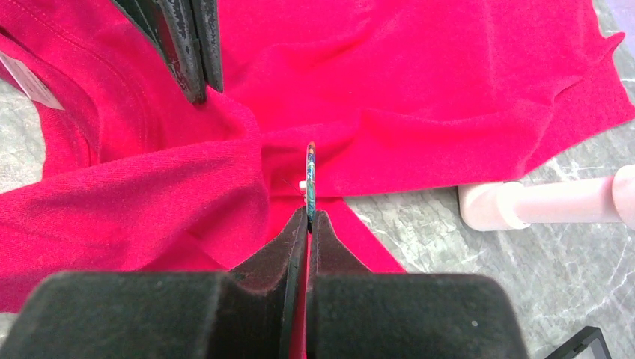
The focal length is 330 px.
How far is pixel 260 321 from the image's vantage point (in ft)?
0.160

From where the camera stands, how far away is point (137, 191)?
0.127 meters

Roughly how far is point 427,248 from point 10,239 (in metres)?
0.241

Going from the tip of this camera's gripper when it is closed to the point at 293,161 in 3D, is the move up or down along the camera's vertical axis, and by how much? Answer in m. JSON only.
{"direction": "up", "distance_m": 0.028}

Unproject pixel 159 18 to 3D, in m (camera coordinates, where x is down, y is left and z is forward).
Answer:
(-0.061, 0.063, 0.123)

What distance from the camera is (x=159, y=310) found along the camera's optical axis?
0.031 m

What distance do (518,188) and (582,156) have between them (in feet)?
0.601

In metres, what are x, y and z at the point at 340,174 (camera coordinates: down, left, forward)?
(-0.002, -0.011, 0.218)

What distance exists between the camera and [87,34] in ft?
0.623

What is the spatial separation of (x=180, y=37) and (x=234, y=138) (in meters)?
0.041

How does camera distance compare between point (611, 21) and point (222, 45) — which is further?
point (611, 21)

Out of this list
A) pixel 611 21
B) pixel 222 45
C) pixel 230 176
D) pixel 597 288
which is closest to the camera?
pixel 230 176

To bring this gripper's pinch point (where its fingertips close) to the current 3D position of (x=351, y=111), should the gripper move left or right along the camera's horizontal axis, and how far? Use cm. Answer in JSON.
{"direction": "right", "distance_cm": 2.6}

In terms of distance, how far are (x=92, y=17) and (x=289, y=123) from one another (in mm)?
132

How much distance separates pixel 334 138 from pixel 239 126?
0.088m

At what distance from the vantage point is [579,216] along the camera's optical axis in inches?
7.19

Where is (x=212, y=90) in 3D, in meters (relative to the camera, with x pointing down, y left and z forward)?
(-0.036, 0.046, 0.133)

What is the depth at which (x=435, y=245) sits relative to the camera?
0.841 ft

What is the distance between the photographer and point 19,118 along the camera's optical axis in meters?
0.177

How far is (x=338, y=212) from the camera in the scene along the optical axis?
0.747 ft

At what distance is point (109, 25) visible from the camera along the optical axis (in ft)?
0.636

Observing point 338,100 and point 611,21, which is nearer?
point 338,100

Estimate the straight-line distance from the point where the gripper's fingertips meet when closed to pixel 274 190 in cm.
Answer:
6.2

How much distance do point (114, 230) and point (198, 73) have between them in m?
0.075

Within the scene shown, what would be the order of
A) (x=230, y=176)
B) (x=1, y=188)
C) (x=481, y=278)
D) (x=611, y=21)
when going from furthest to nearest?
(x=611, y=21), (x=1, y=188), (x=230, y=176), (x=481, y=278)

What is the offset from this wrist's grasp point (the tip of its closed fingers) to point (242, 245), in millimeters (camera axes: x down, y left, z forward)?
(16, 36, 19)

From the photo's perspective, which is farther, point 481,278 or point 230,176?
point 230,176
